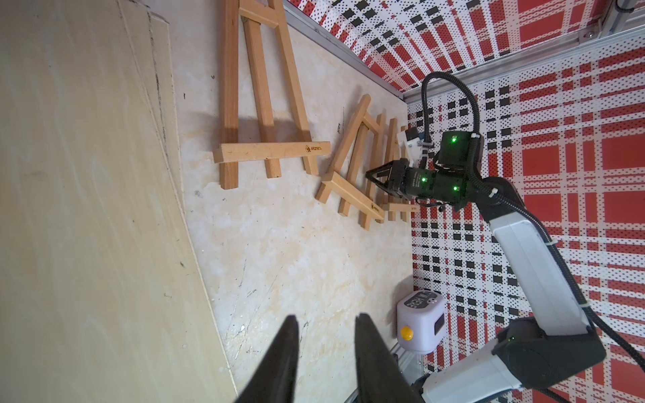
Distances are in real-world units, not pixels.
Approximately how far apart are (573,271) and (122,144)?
2.966 feet

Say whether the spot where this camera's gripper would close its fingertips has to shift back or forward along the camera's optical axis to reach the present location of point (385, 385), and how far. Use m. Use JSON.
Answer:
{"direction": "back", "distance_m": 0.035}

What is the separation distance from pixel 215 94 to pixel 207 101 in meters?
0.016

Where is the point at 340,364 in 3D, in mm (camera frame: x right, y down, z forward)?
(31, 328, 481)

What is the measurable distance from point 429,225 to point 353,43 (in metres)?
0.580

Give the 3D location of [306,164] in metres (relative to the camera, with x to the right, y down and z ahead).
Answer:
(-0.034, -0.059, 0.405)

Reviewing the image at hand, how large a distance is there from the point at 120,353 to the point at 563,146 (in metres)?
0.901

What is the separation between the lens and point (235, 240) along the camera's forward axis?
319mm

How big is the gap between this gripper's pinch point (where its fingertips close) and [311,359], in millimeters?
396

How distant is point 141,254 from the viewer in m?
0.227

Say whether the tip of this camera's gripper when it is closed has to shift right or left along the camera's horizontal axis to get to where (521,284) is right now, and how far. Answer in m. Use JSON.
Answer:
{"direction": "right", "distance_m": 0.310}

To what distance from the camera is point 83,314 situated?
197mm

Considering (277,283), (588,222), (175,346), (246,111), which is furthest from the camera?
(588,222)

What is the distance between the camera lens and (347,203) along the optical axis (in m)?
0.494

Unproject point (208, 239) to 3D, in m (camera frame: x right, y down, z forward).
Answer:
(-0.152, 0.049, 0.293)

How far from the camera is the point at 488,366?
38.4 cm

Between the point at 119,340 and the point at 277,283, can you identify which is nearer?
the point at 119,340

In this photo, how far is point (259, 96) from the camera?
1.113ft

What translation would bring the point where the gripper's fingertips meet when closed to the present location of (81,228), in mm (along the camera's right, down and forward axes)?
(-214, -27, 102)

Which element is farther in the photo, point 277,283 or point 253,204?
point 277,283

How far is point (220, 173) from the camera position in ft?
0.994

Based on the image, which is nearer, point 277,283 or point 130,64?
point 130,64

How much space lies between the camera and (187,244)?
0.257 meters

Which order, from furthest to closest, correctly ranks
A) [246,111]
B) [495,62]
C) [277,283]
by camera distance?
[495,62]
[277,283]
[246,111]

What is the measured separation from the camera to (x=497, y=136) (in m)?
0.654

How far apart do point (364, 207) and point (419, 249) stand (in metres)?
0.431

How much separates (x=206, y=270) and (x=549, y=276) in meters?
0.483
